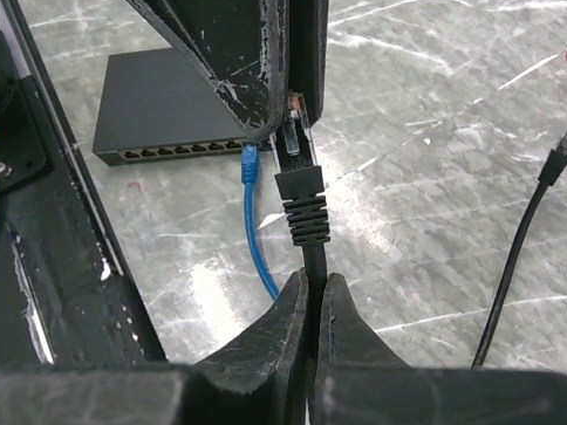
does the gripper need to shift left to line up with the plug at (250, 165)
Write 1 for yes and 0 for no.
1

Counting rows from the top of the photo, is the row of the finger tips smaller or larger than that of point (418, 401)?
smaller

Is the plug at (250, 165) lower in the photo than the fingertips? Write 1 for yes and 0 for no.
0

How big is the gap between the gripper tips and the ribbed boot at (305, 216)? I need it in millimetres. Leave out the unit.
28

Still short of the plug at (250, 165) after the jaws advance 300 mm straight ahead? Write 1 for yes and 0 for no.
0

